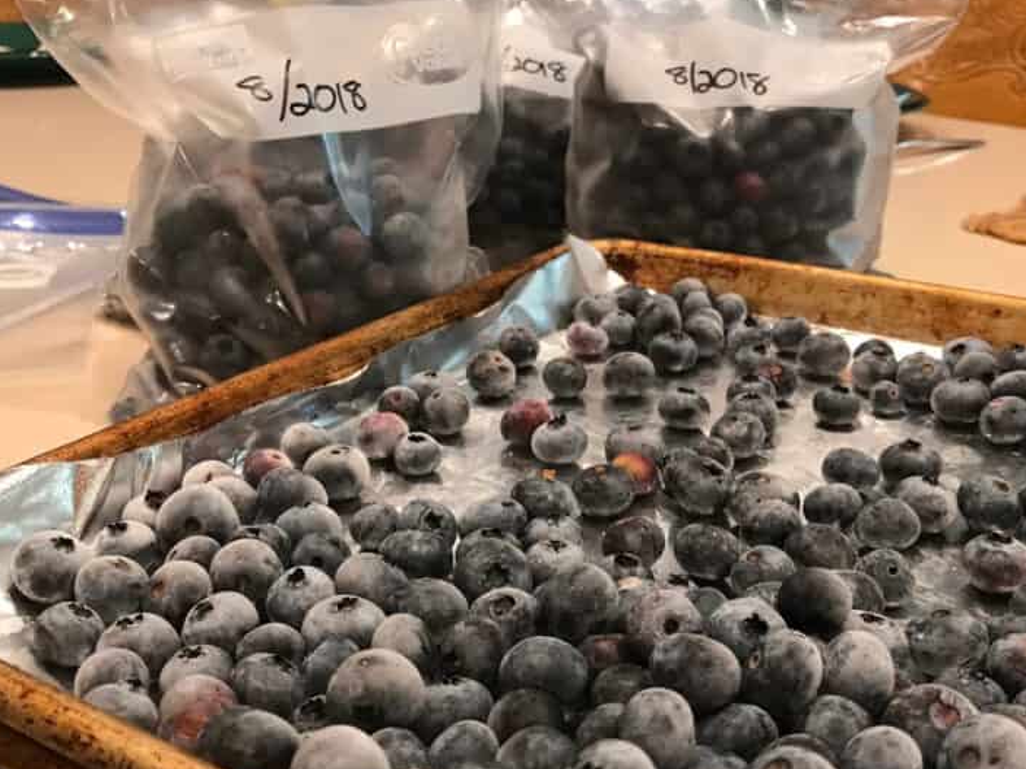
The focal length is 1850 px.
What would a ruler say the white label on bag at pixel (328, 67) is, lengthwise?
Answer:
Looks like 108 mm.
